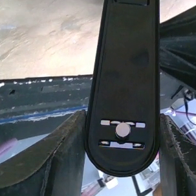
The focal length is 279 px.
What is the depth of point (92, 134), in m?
0.13
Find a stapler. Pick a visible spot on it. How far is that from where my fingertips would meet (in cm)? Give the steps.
Where the fingertips would meet: at (122, 116), depth ≈ 14.8 cm
Stapler: at (127, 42), depth ≈ 16.1 cm
Ahead = object depth - fingertip depth = 16.1 - 14.8 = 1.3 cm
Right of the fingertips ≈ 0.2 cm
Down from the fingertips ≈ -4.0 cm
Straight-line distance = √(ahead² + right² + down²) = √(1.3² + 0.2² + (-4.0)²) = 4.2 cm
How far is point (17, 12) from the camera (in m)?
0.20
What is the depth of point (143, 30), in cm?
16.6
